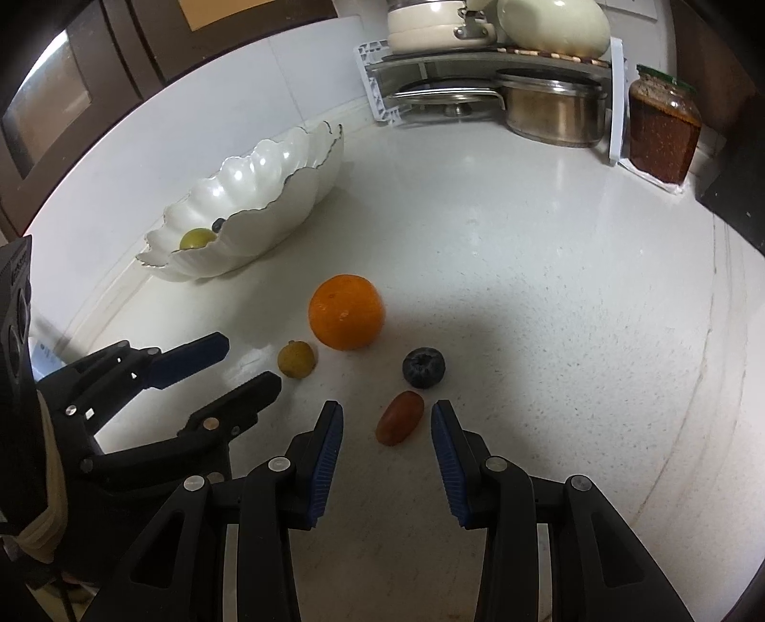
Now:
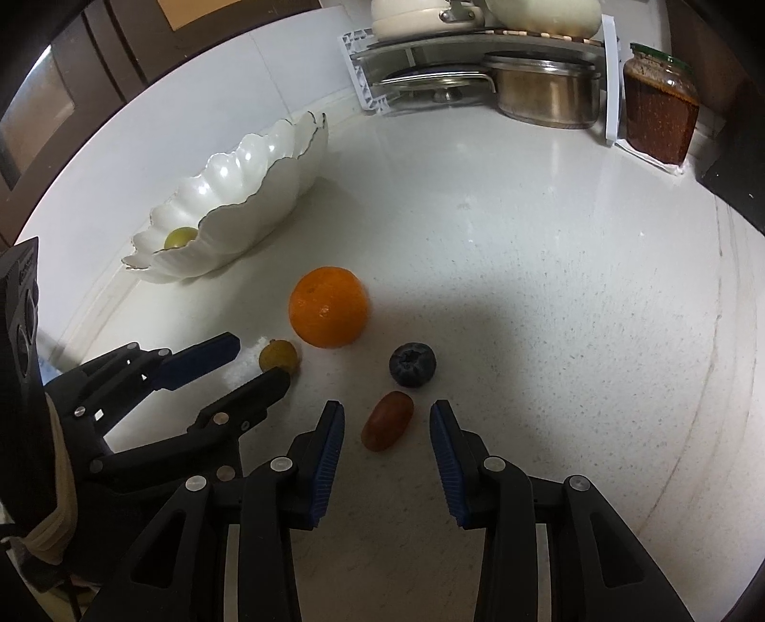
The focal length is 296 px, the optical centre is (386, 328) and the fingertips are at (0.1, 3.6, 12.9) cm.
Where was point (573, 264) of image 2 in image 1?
[573, 280]
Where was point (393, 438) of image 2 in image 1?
[404, 435]
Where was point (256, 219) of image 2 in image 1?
[274, 225]
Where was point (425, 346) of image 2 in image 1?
[435, 350]
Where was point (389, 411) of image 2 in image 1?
[401, 409]
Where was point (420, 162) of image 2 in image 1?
[430, 175]
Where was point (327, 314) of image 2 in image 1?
[347, 319]
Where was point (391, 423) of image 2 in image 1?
[402, 420]
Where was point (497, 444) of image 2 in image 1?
[497, 443]
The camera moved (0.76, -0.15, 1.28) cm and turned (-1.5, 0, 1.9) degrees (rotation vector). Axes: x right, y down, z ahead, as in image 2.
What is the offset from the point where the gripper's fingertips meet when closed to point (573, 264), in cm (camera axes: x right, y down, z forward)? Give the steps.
Same point in image 1: (573, 280)
Lens distortion: too large to triangulate
Estimated depth: about 15.4 cm
Right of the camera: about 11.6 cm
Down from the camera: about -4.0 cm
From the fingertips = (right, down, depth) - fingertips = (11.6, -4.0, 15.4) - (0.1, 3.6, 12.9) = (11.5, -7.6, 2.5) cm
If I closed now, would that point be between the fingertips? no
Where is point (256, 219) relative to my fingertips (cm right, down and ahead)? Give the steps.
Same point in image 1: (274, 225)
Lens distortion: too large to triangulate
Estimated depth: about 21.5 cm
Right of the camera: about -10.7 cm
Down from the camera: about -9.0 cm
From the fingertips = (right, down, depth) - fingertips = (-10.7, -9.0, 21.5) - (0.1, 3.6, 12.9) = (-10.8, -12.6, 8.6) cm
If I closed now, would that point be between the fingertips? no
